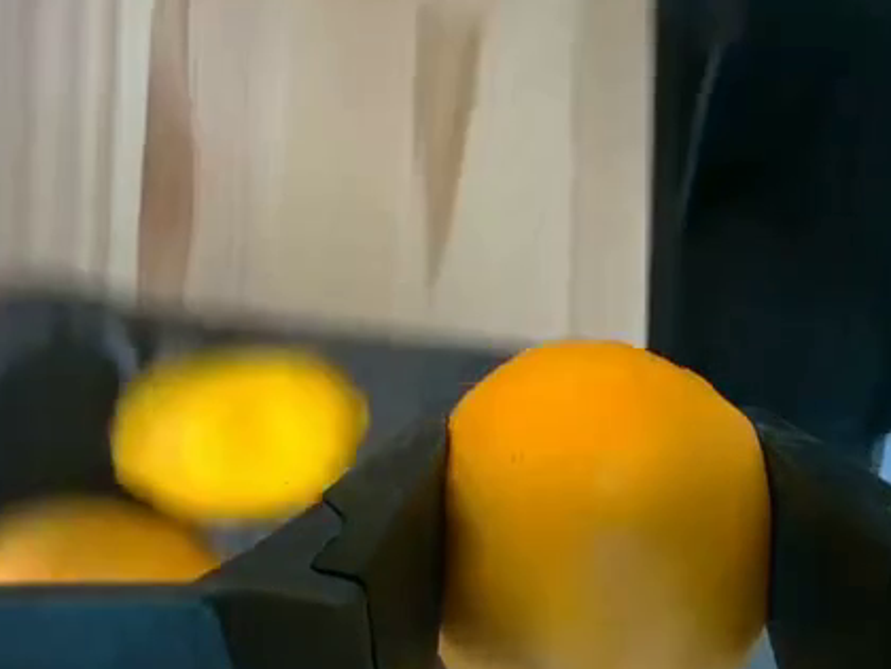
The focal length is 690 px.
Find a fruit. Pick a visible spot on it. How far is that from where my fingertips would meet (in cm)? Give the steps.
Where the fingertips would meet: at (594, 449), depth ≈ 11.0 cm
Fruit: at (607, 512), depth ≈ 8.1 cm
Ahead = object depth − fingertip depth = 8.1 − 11.0 = -2.9 cm
Right of the fingertips ≈ -0.1 cm
Down from the fingertips ≈ 0.3 cm
Distance = √(ahead² + right² + down²) = √((-2.9)² + (-0.1)² + 0.3²) = 2.9 cm
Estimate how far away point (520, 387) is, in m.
0.093
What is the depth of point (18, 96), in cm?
19.9
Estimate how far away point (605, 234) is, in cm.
33.3
